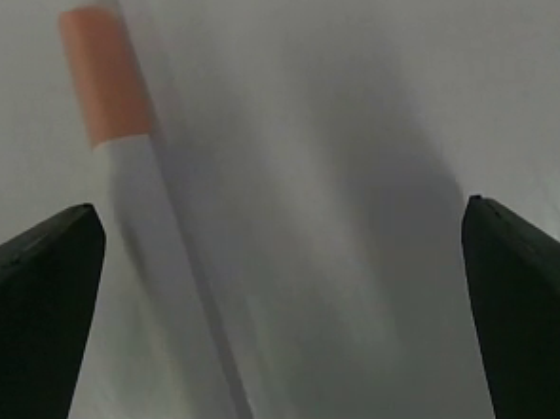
how far away is the spot at (54, 171) from the camera in this shot
Reply in plain English. From where the picture was taken, the spot at (54, 171) is about 170 mm away.
how far away is the spot at (6, 399) from the camera in this shot
Reply in plain English. From where the picture was taken, the spot at (6, 399) is about 107 mm away.
how far away is the spot at (61, 72) from the camera in this shot
Reply in plain English. From where the picture was taken, the spot at (61, 72) is about 169 mm away.
how far away is the spot at (344, 366) from the camera in this shot
Reply in plain English. From where the picture was taken, the spot at (344, 366) is about 161 mm away.
how far away is the spot at (234, 327) from the camera in this shot
Reply in plain English. From where the picture was taken, the spot at (234, 327) is about 165 mm away.
how far away is the spot at (38, 241) from the camera in this shot
Reply in plain English. From where the picture was taken, the spot at (38, 241) is about 121 mm away.
